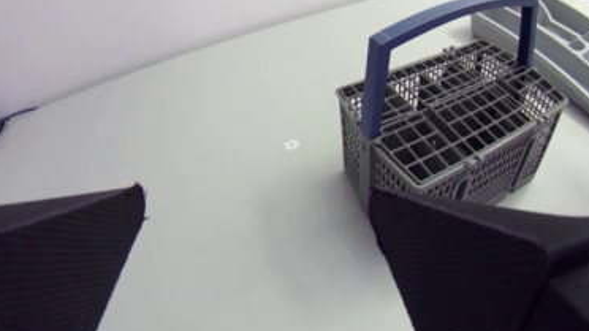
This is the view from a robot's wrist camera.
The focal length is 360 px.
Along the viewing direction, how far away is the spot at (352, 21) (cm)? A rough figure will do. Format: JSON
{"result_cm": 71}
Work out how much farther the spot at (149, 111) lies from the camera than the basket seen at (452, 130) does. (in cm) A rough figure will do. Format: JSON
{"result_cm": 29}
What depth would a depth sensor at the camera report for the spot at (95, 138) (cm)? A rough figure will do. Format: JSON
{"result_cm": 55}
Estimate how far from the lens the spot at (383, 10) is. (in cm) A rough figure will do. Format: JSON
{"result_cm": 74}
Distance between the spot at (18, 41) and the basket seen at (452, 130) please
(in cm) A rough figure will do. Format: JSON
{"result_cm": 78}
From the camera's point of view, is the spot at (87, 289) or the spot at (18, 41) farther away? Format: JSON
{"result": "spot at (18, 41)"}
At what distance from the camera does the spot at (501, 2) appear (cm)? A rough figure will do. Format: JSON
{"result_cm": 25}
